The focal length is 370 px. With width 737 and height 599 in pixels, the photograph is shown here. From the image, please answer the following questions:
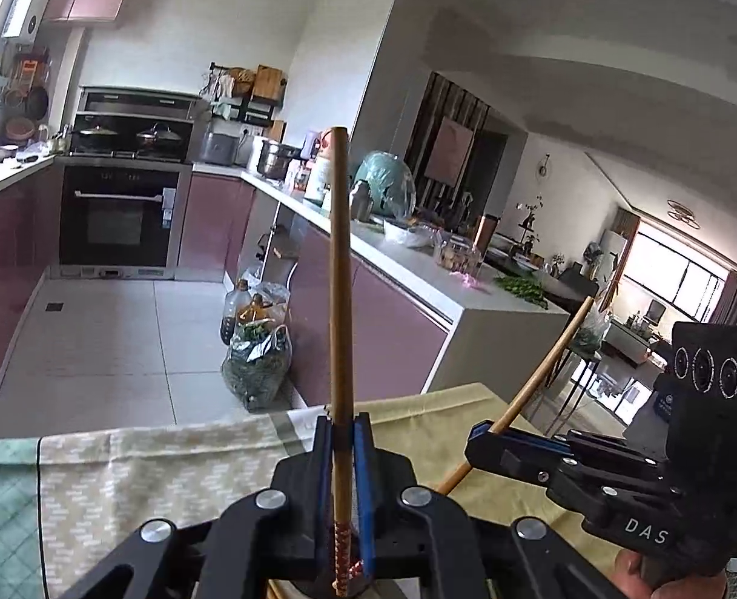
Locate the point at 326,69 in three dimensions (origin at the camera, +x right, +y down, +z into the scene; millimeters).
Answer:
(-239, -1476, 2046)

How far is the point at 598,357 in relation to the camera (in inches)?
84.38

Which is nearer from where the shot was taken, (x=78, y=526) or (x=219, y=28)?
(x=78, y=526)

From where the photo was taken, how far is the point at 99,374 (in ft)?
4.18

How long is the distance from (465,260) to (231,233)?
1783mm

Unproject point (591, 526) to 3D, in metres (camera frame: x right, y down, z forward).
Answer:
(0.091, 0.086, 0.107)

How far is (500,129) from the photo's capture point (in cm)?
415.5

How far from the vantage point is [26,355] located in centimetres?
114.3

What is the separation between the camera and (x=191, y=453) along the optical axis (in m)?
0.33

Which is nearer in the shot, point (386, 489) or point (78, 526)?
point (386, 489)

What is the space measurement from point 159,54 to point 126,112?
1.657 ft

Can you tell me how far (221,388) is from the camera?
1.50m

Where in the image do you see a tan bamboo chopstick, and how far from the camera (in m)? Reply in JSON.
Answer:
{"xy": [339, 302], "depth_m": 0.112}

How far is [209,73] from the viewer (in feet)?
7.24

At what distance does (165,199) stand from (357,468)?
2.38 meters

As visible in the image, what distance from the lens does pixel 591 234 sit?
19.379 ft

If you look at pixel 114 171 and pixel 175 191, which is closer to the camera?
pixel 114 171

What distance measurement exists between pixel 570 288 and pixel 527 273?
58.4 cm
